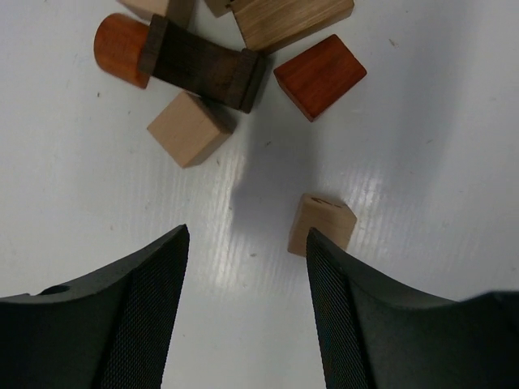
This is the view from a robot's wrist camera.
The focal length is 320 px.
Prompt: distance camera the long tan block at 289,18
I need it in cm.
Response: 16.6 cm.

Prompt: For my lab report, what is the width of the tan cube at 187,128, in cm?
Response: 3.4 cm.

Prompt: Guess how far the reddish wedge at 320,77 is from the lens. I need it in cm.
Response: 15.7 cm.

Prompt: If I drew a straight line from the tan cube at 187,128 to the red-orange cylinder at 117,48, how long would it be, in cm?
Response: 6.3 cm.

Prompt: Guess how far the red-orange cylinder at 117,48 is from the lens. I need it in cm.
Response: 17.6 cm.

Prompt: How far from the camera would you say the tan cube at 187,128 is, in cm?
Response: 16.8 cm.

